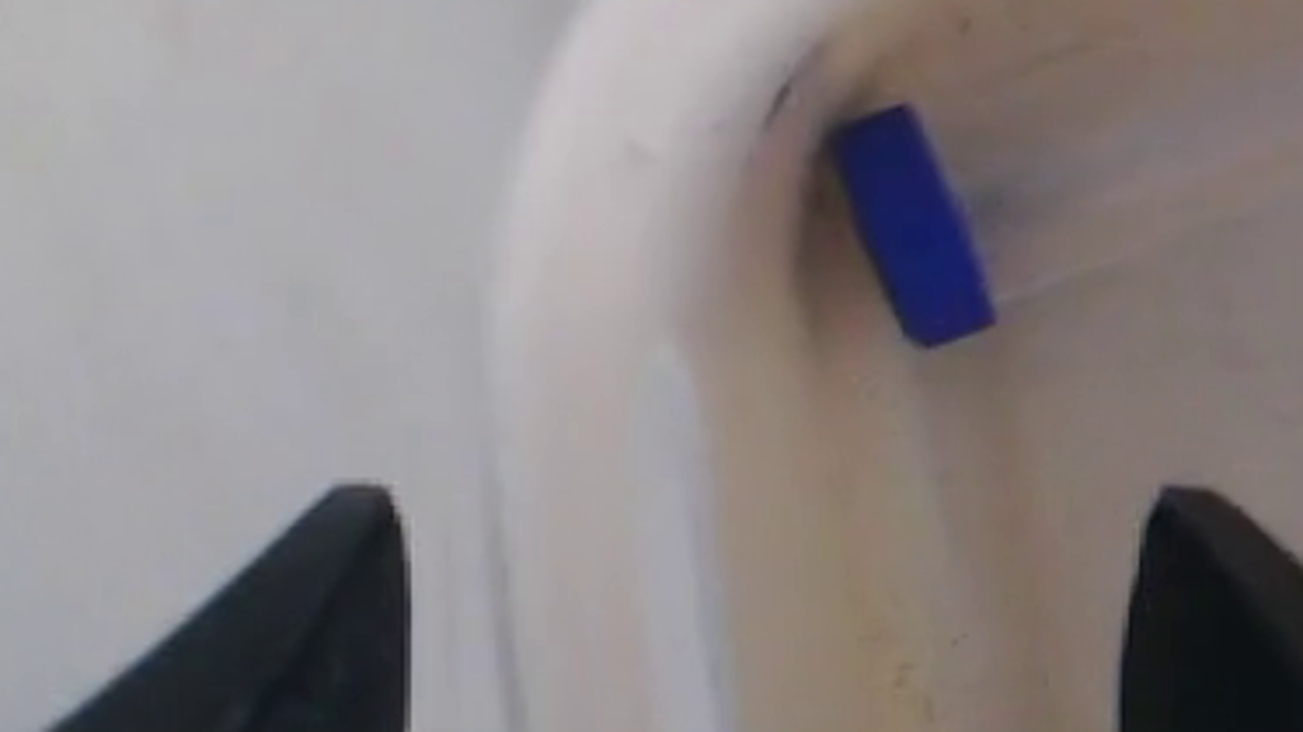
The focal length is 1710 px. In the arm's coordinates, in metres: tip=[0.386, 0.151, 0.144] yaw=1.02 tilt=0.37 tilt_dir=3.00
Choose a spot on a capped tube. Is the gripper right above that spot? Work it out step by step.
Capped tube: pixel (914, 224)
Where the gripper would land: (904, 354)
Offset right in the image ~ 0.002 m
Offset up in the image ~ 0.021 m
Image right, in the arm's axes = (cos(yaw), sin(yaw)) = (cos(1.02), sin(1.02)) = (0.523, 0.852)
Image up, in the arm's axes = (-sin(yaw), cos(yaw)) = (-0.852, 0.523)
Move = offset right * image right + offset up * image up = 0.002 * (0.523, 0.852) + 0.021 * (-0.852, 0.523) = (-0.017, 0.013) m
New position = tip + move = (0.386, 0.151) + (-0.017, 0.013) = (0.369, 0.164) m
Length of the move = sqrt((-0.017)**2 + 0.013**2) = 0.021 m
Lined up (within 0.02 m)? 0.021 >= 0.02, so no
